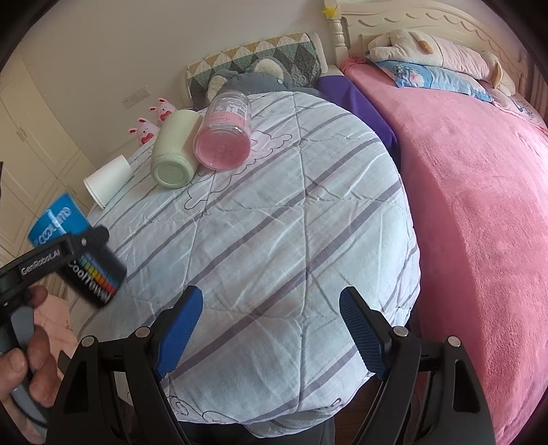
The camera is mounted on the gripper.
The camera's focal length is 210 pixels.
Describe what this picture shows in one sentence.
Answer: Two open blue-padded gripper fingers face a table covered with a pale striped quilted cloth, with several cylindrical containers on the far left side and a bed with a pink cover to the right.
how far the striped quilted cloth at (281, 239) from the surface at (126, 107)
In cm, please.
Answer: 166.6
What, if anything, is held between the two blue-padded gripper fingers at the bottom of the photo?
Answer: Nothing, the fingers are open and empty.
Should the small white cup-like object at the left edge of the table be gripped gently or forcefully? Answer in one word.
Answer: Gently
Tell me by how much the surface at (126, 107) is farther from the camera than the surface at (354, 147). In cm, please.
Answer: 85.2
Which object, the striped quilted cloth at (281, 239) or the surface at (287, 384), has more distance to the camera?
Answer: striped quilted cloth at (281, 239)
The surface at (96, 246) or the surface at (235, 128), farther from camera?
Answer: surface at (235, 128)
